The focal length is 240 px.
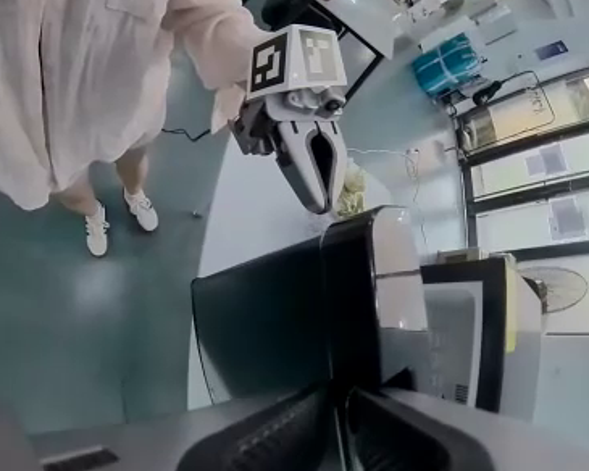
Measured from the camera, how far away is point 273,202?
62.8 centimetres

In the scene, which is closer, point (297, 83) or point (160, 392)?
point (297, 83)

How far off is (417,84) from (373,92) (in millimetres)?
1199

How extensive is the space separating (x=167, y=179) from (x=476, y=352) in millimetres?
1361

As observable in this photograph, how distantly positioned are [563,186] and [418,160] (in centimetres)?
186.3

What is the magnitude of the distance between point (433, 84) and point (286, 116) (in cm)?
380.4

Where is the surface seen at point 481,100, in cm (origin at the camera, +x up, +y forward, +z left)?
(209.0, 270.4, -259.1)

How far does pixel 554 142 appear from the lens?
1936mm

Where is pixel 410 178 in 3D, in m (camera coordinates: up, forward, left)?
(0.645, 2.396, -1.215)

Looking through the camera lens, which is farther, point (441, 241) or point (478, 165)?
point (478, 165)

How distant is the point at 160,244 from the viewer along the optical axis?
3.645ft

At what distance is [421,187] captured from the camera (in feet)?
8.116

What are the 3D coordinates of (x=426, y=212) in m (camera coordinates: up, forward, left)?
(0.292, 2.440, -1.446)

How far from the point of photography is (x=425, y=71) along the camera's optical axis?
2875 millimetres

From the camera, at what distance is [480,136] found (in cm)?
288.5

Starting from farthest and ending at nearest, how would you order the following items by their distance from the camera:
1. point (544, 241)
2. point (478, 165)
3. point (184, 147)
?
point (478, 165) → point (544, 241) → point (184, 147)

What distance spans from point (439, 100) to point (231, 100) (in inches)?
165.32

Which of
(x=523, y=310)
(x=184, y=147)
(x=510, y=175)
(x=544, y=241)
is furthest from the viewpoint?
(x=510, y=175)

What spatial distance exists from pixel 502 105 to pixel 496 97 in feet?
0.534

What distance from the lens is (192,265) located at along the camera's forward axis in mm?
1160

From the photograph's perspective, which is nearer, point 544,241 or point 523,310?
point 523,310

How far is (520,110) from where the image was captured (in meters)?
2.329

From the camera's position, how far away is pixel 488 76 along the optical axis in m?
2.573
